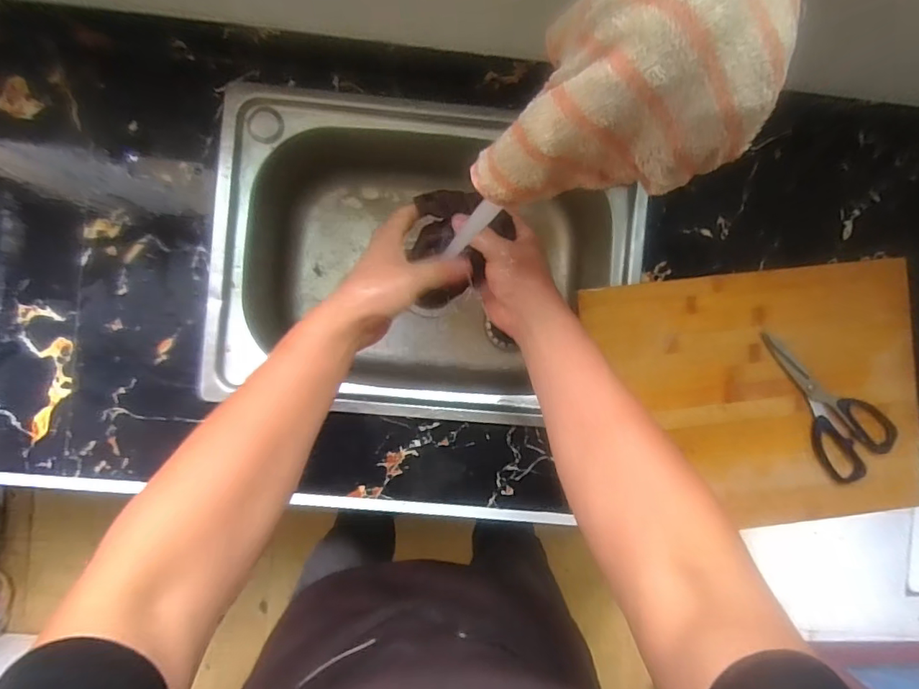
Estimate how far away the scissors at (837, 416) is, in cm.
56.5
